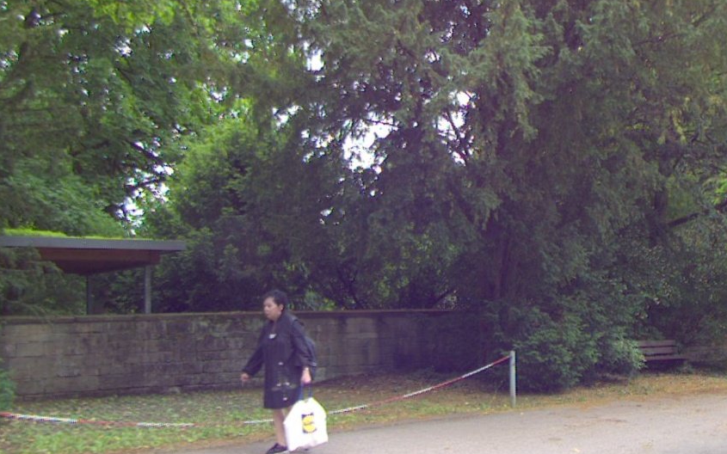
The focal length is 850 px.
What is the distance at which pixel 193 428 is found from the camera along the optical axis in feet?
30.2

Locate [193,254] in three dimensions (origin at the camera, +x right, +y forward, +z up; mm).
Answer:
(-3090, 15613, -498)

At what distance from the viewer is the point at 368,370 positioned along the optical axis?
15.3 meters

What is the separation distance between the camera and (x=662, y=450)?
8.27 metres

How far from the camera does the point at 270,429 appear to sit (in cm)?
822

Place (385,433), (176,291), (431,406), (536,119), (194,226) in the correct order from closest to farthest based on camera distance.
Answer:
(385,433) < (431,406) < (536,119) < (194,226) < (176,291)

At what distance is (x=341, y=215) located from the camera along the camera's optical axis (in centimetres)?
1425

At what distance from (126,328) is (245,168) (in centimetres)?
355

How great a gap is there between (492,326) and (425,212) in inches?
93.6

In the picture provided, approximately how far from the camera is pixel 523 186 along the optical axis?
1249cm

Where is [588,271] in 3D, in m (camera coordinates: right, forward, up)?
(4.00, 14.85, -0.75)

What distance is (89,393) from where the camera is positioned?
13.1m

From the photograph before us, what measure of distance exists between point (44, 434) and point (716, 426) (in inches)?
294

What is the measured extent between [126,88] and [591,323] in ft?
47.8

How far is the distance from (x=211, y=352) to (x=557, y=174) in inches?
253

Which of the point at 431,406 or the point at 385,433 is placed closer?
the point at 385,433

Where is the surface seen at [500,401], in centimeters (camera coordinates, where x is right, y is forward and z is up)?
(191, 1158, -234)

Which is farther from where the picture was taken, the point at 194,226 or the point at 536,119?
the point at 194,226

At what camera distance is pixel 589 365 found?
14755 mm

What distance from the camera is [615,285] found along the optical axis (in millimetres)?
16586

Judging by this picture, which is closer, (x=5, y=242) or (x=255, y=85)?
(x=255, y=85)

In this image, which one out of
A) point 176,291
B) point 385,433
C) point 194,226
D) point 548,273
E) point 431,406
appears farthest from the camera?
point 176,291

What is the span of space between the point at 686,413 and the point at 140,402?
24.0 feet
